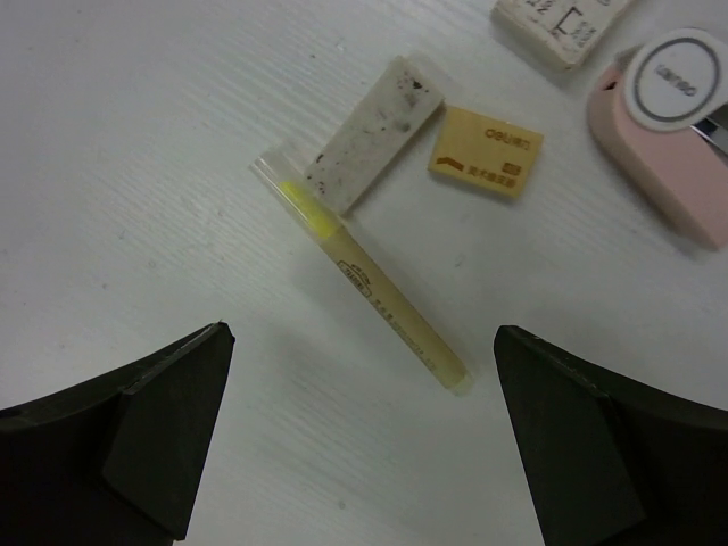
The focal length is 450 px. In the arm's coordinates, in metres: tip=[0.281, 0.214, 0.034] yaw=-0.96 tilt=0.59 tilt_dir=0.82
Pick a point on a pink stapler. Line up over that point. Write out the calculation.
Pink stapler: at (658, 110)
Where the gripper would land: (369, 309)
Offset right in the picture ≈ 0.083 m
Offset up in the picture ≈ 0.069 m
Picture right, in the arm's axes = (cos(yaw), sin(yaw)) = (cos(-0.96), sin(-0.96)) = (0.574, -0.819)
Picture up, in the arm's axes = (-sin(yaw), cos(yaw)) = (0.819, 0.574)
Move = offset right · picture right + offset up · picture up = 0.083 · (0.574, -0.819) + 0.069 · (0.819, 0.574) = (0.104, -0.028) m
Goal = tip + move = (0.281, 0.214) + (0.104, -0.028) = (0.385, 0.186) m
Distance to move = √(0.104² + (-0.028)²) = 0.108 m
Already lined up (within 0.02 m)? 0.108 ≥ 0.02, so no
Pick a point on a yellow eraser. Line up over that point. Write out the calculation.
Yellow eraser: at (486, 152)
Where the gripper would land: (369, 309)
Offset right in the picture ≈ 0.039 m
Offset up in the picture ≈ 0.058 m
Picture right, in the arm's axes = (cos(yaw), sin(yaw)) = (cos(-0.96), sin(-0.96)) = (0.574, -0.819)
Picture up, in the arm's axes = (-sin(yaw), cos(yaw)) = (0.819, 0.574)
Move = offset right · picture right + offset up · picture up = 0.039 · (0.574, -0.819) + 0.058 · (0.819, 0.574) = (0.070, 0.001) m
Goal = tip + move = (0.281, 0.214) + (0.070, 0.001) = (0.351, 0.215) m
Distance to move = √(0.070² + 0.001²) = 0.070 m
Already lined up (within 0.02 m)? 0.070 ≥ 0.02, so no
